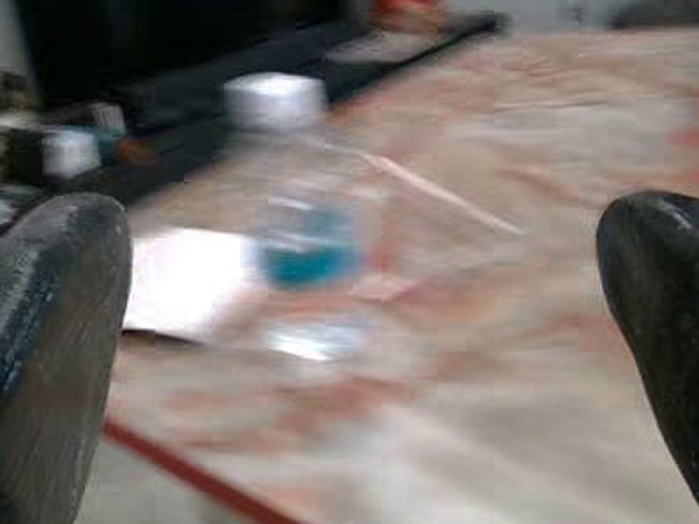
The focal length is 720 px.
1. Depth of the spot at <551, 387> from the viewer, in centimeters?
The depth is 32.7 cm.
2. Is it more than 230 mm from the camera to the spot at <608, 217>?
No.
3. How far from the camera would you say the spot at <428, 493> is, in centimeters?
Roughly 27.8 cm.
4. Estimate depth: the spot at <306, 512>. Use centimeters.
The camera is 27.3 cm from the spot at <306, 512>.
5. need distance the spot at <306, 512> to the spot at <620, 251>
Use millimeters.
Roughly 206 mm.
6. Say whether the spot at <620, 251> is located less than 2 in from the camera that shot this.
No.
